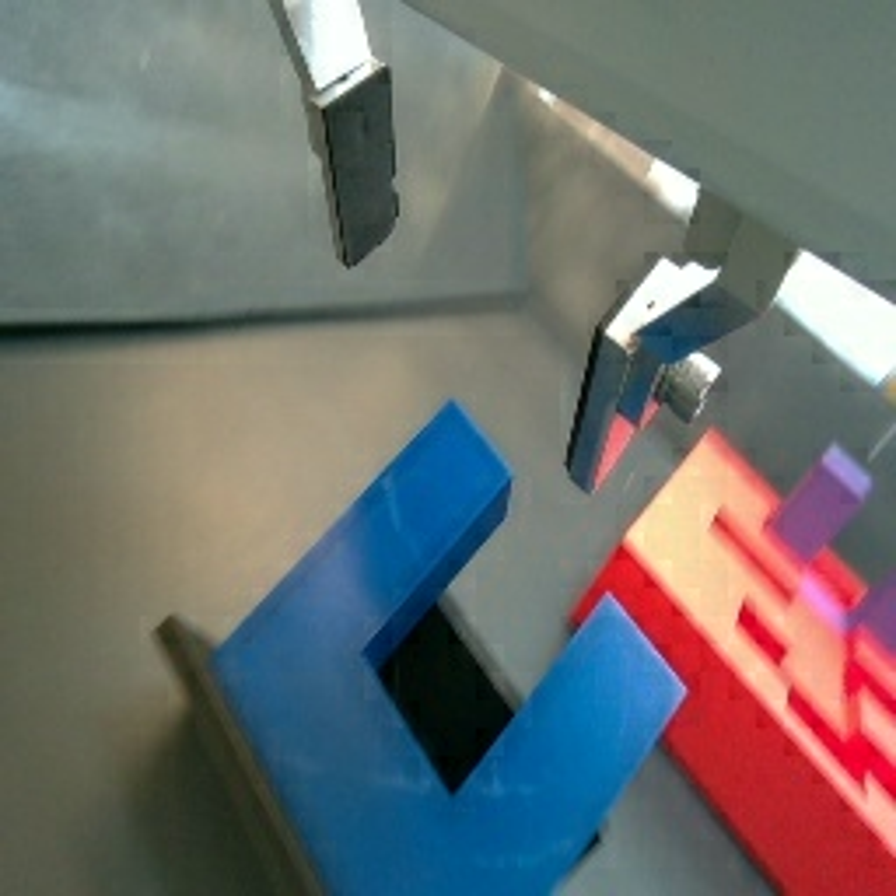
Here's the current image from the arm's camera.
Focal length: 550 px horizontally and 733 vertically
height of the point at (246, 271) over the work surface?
Measured up from the work surface, the point at (246, 271) is at 1.9 centimeters.
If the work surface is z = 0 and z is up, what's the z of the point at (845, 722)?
Relative to the work surface, the height of the point at (845, 722) is 4.4 centimeters.
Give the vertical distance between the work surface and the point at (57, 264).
The point at (57, 264) is 2.1 centimeters above the work surface.
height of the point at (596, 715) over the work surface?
The point at (596, 715) is 7.9 centimeters above the work surface.
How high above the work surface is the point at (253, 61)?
Measured up from the work surface, the point at (253, 61) is at 8.7 centimeters.
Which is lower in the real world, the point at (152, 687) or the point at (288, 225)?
Of the point at (152, 687) and the point at (288, 225), the point at (152, 687) is lower.
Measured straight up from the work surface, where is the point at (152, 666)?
Relative to the work surface, the height of the point at (152, 666) is 0.0 centimeters.
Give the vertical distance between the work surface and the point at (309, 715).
Relative to the work surface, the height of the point at (309, 715) is 4.1 centimeters.
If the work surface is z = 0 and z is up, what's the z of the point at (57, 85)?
The point at (57, 85) is 6.4 centimeters above the work surface.
